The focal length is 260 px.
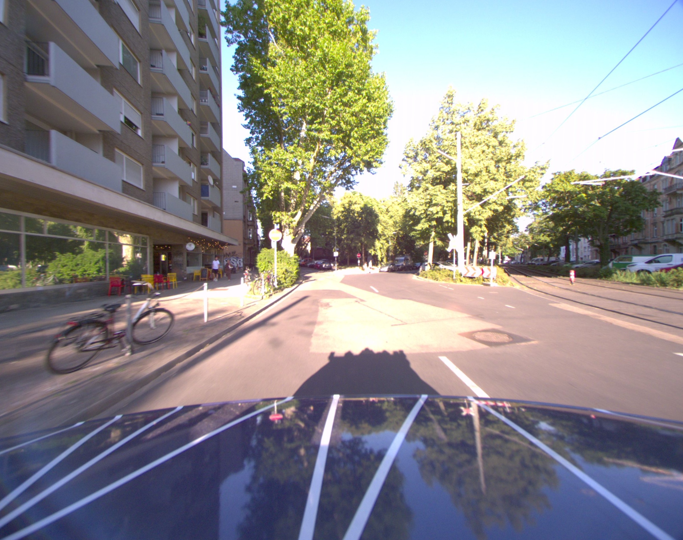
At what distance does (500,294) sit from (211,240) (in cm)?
2197

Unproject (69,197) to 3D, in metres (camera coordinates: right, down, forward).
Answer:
(-8.15, -2.15, 7.59)

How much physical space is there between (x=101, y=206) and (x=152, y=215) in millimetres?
3232

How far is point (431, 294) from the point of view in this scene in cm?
1328

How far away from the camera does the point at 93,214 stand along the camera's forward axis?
400 inches

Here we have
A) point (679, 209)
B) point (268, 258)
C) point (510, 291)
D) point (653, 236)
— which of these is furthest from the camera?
point (653, 236)

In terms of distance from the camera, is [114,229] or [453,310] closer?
[453,310]

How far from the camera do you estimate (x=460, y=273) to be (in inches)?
748

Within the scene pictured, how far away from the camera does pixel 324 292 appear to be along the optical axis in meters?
14.3

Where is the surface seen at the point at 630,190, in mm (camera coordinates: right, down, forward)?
(28763, -7913, 26307)

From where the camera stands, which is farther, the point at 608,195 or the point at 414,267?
the point at 414,267

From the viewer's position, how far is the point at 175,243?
17.3 m

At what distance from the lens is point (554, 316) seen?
771 cm

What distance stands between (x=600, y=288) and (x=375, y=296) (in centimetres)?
1324

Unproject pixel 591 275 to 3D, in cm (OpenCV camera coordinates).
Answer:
(2136, 42, 2270)

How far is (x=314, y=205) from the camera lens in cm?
2808

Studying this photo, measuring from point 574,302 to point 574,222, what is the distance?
32.8 meters

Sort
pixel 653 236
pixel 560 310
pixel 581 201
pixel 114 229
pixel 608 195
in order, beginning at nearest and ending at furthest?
pixel 560 310, pixel 114 229, pixel 581 201, pixel 608 195, pixel 653 236

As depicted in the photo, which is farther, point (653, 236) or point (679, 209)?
point (653, 236)

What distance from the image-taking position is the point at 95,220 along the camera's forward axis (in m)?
10.4

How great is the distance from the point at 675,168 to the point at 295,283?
63.1m

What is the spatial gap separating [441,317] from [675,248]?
202 ft

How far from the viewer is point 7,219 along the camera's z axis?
7398mm
